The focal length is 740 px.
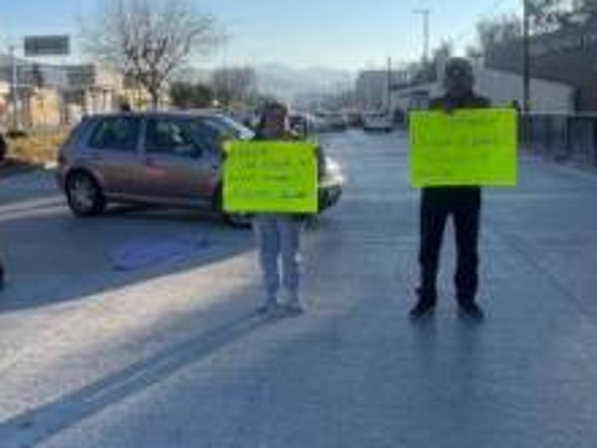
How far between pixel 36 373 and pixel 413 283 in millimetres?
3418

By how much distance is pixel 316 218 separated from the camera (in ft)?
34.3

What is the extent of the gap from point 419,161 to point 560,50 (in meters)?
38.8

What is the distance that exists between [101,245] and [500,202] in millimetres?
6639

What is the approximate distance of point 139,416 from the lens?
3950 millimetres

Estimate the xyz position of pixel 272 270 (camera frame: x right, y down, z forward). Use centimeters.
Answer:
(-20, 35, 587)

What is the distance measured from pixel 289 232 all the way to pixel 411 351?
1.44m

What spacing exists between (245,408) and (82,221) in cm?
746

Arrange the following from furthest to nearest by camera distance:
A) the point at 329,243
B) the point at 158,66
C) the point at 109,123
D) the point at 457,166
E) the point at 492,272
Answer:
1. the point at 158,66
2. the point at 109,123
3. the point at 329,243
4. the point at 492,272
5. the point at 457,166

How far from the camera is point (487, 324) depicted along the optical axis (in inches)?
216

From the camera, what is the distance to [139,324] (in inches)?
221

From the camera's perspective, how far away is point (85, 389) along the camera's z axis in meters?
4.34

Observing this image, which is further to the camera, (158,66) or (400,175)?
(158,66)

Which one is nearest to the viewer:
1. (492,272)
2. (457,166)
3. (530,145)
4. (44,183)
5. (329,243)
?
(457,166)

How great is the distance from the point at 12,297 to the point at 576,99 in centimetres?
3077

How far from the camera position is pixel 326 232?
9.51m

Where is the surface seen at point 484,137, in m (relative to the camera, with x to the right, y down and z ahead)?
(1.35, -0.64, 5.33)

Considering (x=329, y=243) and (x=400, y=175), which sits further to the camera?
(x=400, y=175)

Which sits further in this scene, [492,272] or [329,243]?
[329,243]

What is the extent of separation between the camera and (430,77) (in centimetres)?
7651

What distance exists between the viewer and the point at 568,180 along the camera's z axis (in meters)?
15.9

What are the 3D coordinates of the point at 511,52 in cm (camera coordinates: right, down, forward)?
(1466, -1182, 5028)

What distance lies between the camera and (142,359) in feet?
15.9
